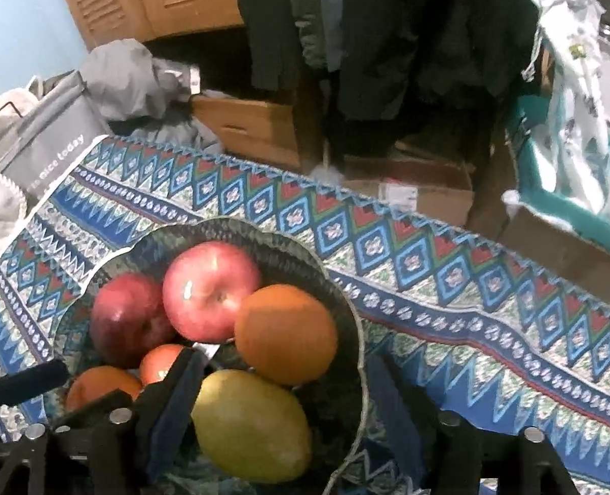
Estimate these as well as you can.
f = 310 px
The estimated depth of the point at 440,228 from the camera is 24 centimetres.
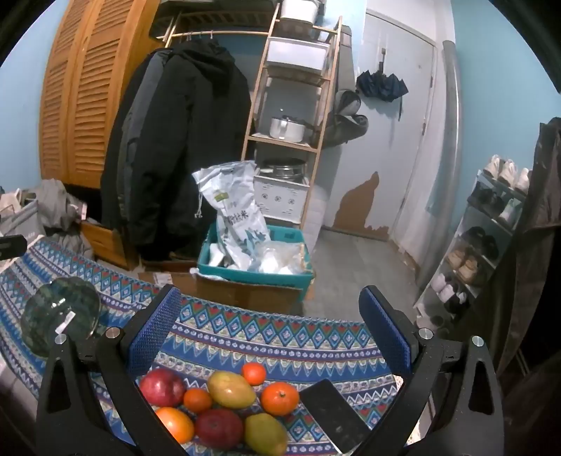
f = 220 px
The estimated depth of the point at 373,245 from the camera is 170 centimetres.
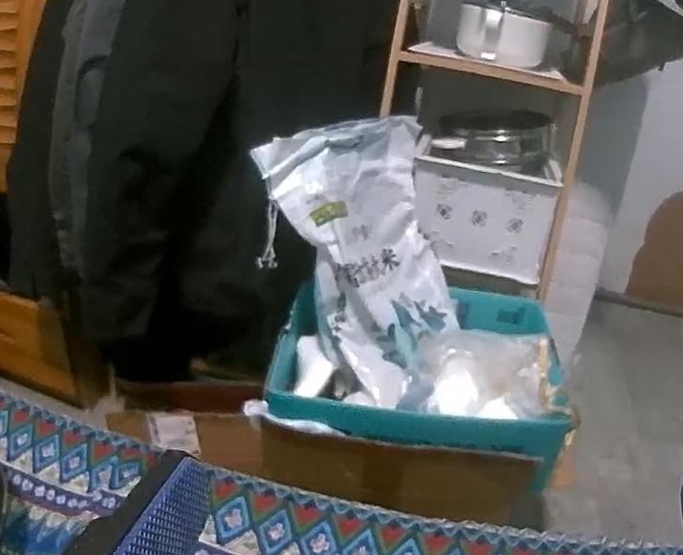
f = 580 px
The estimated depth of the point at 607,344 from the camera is 147 centimetres.
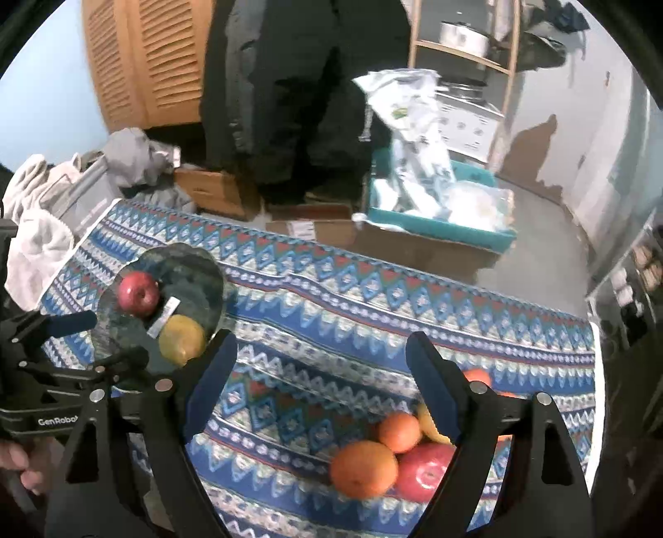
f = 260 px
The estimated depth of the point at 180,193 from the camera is 90 centimetres.
